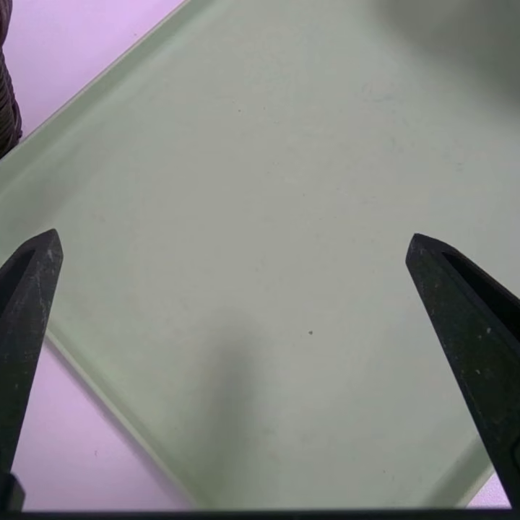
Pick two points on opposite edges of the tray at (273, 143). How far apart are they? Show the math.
Physical size ≈ 25.2 cm
Opposite edges: (140, 442), (448, 67)
Size in the image = sqrt((448 - 140)^2 + (442 - 67)^2) = 485 px
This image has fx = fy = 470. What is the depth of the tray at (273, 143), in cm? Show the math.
Depth = focal length * physical size / size in the image = 470 * 25.2 / 485 = 24.4 cm
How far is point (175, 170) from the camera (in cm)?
25.4
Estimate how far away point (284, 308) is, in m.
0.223
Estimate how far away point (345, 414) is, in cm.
20.4
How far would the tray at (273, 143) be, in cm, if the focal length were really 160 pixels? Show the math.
Depth = focal length * physical size / size in the image = 160 * 25.2 / 485 = 8.3 cm
